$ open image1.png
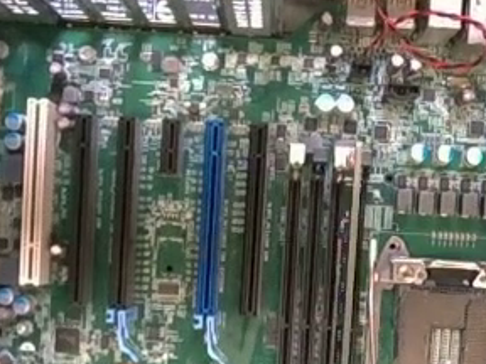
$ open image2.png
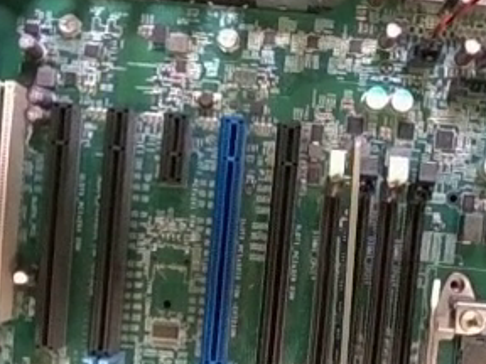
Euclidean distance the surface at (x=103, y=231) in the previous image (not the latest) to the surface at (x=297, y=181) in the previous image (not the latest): 94 millimeters
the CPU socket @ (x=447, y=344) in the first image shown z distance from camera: 306 millimeters
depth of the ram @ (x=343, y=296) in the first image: 310 millimeters
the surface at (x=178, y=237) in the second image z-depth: 246 millimeters
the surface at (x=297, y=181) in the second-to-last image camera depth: 313 millimeters
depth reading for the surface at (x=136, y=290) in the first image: 315 millimeters
